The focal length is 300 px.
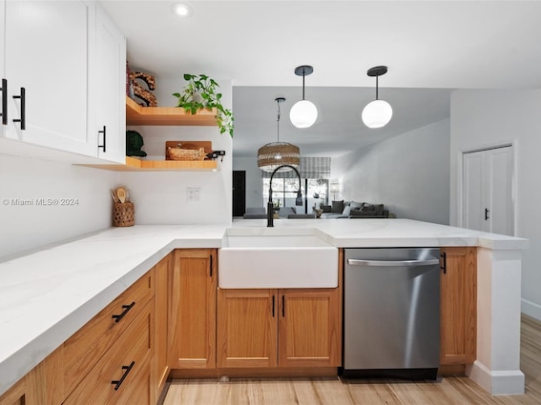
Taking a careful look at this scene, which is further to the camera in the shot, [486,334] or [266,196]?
[266,196]

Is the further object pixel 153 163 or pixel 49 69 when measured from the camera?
pixel 153 163

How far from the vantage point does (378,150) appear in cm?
812

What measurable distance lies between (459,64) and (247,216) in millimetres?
4455

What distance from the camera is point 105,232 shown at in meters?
1.88

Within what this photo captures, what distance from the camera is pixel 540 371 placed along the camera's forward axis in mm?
2079

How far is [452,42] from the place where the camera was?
6.48 ft

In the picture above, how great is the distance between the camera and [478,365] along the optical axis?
1.89m

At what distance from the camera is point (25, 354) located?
0.54 meters

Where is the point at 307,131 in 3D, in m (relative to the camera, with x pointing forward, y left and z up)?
(6.64, -0.81, 1.55)

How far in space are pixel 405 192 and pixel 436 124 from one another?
5.23ft

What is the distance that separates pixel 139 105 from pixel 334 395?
2274 mm

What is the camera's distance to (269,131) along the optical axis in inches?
256

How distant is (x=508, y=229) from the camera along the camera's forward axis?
11.4 ft

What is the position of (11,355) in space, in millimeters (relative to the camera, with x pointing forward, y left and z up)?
(502, 443, -263)

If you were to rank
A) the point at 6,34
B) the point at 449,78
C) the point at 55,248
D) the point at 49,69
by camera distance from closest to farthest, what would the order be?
the point at 6,34 → the point at 49,69 → the point at 55,248 → the point at 449,78

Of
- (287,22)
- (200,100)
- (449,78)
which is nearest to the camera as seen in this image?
(287,22)

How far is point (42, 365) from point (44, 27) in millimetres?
1148

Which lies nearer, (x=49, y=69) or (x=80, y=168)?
(x=49, y=69)

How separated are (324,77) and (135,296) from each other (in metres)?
2.18

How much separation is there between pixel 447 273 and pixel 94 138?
7.00ft

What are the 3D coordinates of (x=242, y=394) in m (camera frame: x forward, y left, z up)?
(1.75, 0.16, -1.12)

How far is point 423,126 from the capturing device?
6177 millimetres
